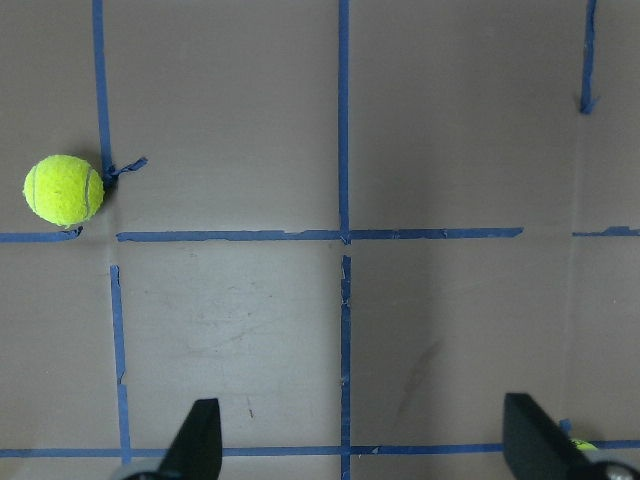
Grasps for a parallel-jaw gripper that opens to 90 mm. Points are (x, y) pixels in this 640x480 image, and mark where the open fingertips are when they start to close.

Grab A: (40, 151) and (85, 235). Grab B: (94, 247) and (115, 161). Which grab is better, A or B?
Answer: A

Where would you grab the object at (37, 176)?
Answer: [[65, 145], [75, 235]]

